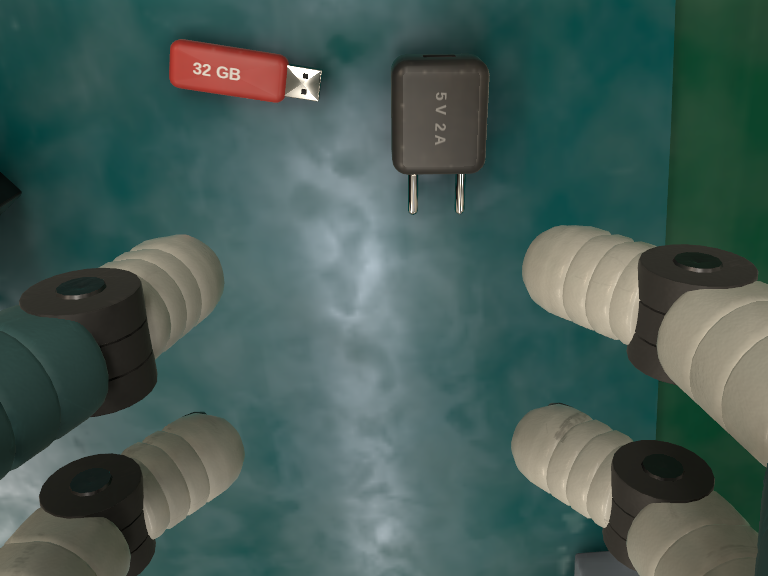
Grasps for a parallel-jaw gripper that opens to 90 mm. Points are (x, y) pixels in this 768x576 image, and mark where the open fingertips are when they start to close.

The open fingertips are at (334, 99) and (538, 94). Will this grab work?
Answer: Yes

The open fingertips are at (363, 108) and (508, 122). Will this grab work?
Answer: Yes

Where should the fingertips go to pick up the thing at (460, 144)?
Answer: [[362, 111], [509, 109]]

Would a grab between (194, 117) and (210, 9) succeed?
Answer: Yes

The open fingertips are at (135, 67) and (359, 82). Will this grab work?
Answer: Yes

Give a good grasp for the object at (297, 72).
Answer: [[244, 124], [251, 17]]

